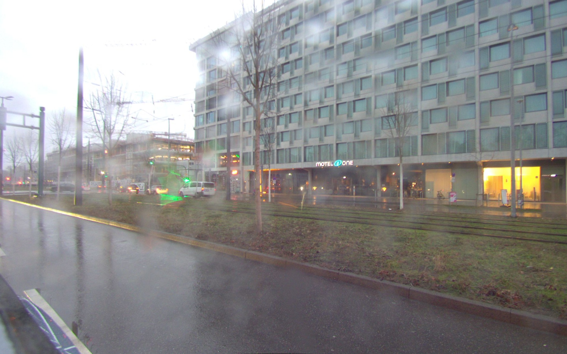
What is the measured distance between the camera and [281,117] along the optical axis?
793 cm

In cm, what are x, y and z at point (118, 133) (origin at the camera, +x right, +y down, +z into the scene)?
(-810, -207, 1491)

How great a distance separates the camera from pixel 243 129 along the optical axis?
56.0 meters

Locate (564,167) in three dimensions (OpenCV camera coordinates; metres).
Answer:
(27.68, -0.78, 28.56)

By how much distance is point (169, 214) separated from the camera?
43.8 ft

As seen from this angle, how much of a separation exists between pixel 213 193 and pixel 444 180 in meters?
23.3

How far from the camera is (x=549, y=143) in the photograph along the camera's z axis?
27.5m

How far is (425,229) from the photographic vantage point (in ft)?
27.6

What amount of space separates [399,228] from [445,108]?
30.7 m

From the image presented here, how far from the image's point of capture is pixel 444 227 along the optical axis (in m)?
8.89

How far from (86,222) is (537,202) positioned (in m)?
37.5

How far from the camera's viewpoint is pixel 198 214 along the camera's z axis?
13.3m

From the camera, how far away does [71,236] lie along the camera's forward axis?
810cm

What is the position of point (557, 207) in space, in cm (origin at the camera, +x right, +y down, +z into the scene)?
(2705, 297, 2861)

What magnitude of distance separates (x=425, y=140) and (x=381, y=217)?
65.6 feet

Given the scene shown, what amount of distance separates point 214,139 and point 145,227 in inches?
2273

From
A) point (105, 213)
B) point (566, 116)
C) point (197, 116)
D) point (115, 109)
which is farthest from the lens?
point (197, 116)

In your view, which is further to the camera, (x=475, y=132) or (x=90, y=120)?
(x=475, y=132)

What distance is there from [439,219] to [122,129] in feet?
48.2

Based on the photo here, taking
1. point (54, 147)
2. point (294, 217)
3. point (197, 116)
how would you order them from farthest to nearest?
point (197, 116) > point (54, 147) > point (294, 217)

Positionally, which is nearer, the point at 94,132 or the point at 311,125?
the point at 94,132

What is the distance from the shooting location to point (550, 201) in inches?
1136
